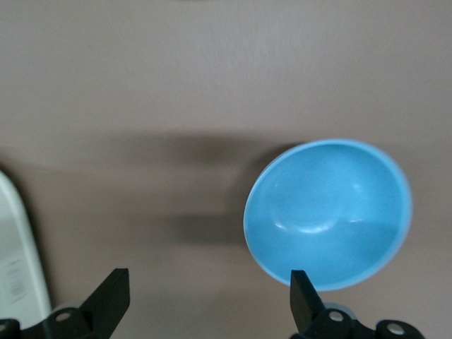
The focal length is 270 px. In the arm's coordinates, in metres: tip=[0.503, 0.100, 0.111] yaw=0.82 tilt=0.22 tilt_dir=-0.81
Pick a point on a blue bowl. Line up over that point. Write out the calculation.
Blue bowl: at (328, 207)
Where the gripper would land: (219, 200)
Offset right in the picture ~ 0.106 m
Offset up in the picture ~ -0.005 m
Picture right, in the arm's axes = (cos(yaw), sin(yaw)) = (cos(0.82), sin(0.82)) = (0.682, 0.731)
Picture up, in the arm's axes = (-sin(yaw), cos(yaw)) = (-0.731, 0.682)
Move = offset right * picture right + offset up * picture up = 0.106 * (0.682, 0.731) + (-0.005) * (-0.731, 0.682) = (0.076, 0.074) m
New position = tip + move = (0.503, 0.100) + (0.076, 0.074) = (0.579, 0.174) m
Distance to move = sqrt(0.076**2 + 0.074**2) = 0.106 m
Lined up before the move (within 0.02 m)? 0.106 >= 0.02, so no
